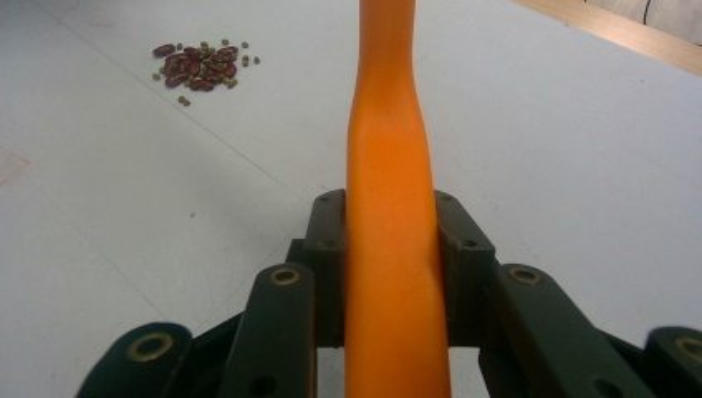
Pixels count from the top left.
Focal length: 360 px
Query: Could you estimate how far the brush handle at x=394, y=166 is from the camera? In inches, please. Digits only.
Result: 3.8
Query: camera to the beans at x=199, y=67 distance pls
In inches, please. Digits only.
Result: 10.4
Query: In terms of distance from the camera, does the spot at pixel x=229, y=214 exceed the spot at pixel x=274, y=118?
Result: nope
